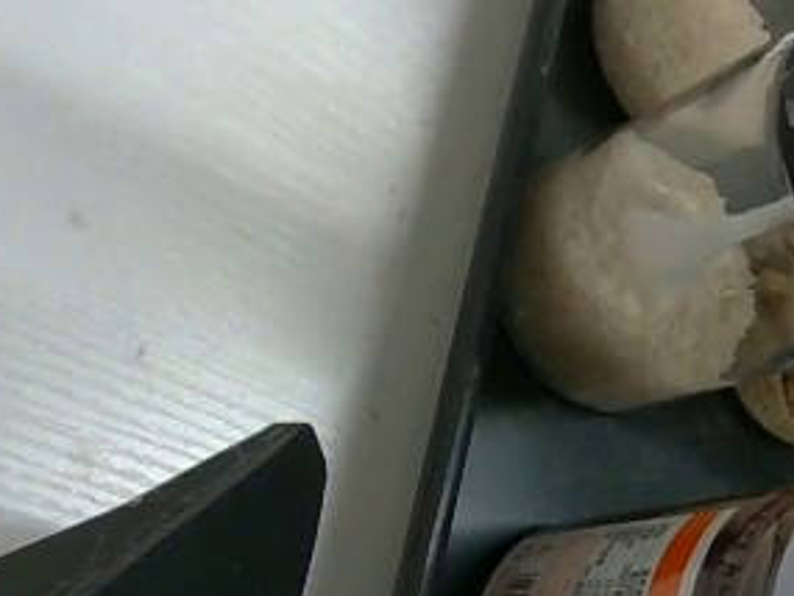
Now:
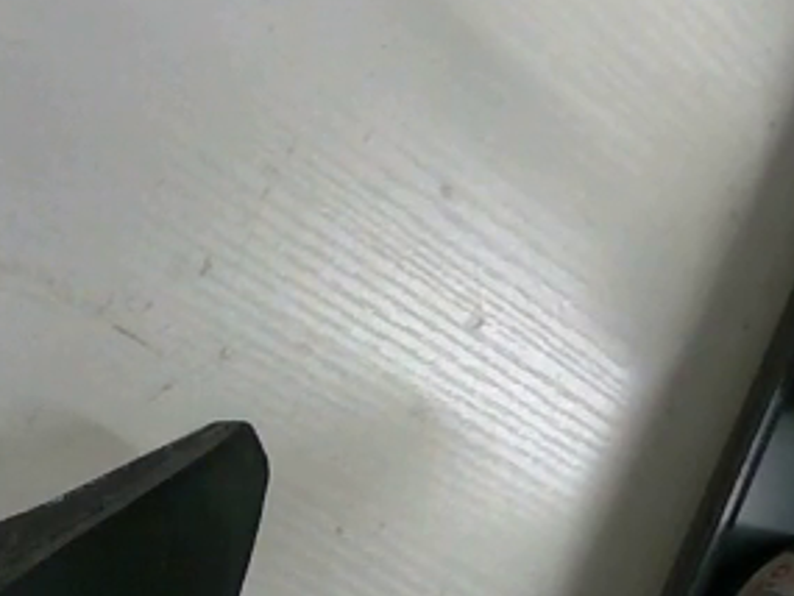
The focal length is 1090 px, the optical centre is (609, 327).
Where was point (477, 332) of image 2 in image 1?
[139, 362]
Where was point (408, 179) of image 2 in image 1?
[26, 210]
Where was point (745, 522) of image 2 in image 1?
[480, 519]
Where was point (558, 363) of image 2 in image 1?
[239, 383]
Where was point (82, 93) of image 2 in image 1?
out of view
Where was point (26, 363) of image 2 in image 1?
out of view
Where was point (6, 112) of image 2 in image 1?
out of view
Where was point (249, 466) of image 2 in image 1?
on the gripper
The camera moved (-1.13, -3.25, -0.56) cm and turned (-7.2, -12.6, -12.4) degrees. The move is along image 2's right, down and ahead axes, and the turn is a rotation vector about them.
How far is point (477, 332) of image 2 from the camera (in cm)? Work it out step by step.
Same point in image 1: (139, 362)
Lens distortion: small
Corrected for the turn = (139, 362) rotated by (7.2, 12.6, 12.4) degrees = (416, 156)
Shift in y = 156 - 332 = -176 px
Pixels from centre = 156 - 327 = -171 px
Depth = (focal length * move down - pixels from centre * move ahead) / shift = (1090 * (-3.25) - (-171) * (-0.56)) / (-176) = (-3542.5 - 95.76) / (-176) = -3638.26 / (-176) = 20.7 cm
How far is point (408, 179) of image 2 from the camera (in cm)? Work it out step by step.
Same point in image 1: (26, 210)
Lens distortion: small
Corrected for the turn = (26, 210) rotated by (7.2, 12.6, 12.4) degrees = (343, -7)
Shift in y = -7 - 179 = -186 px
Pixels from centre = -7 - 327 = -334 px
Depth = (focal length * move down - pixels from centre * move ahead) / shift = (1090 * (-3.25) - (-334) * (-0.56)) / (-186) = (-3542.5 - 187.04) / (-186) = -3729.54 / (-186) = 20.1 cm
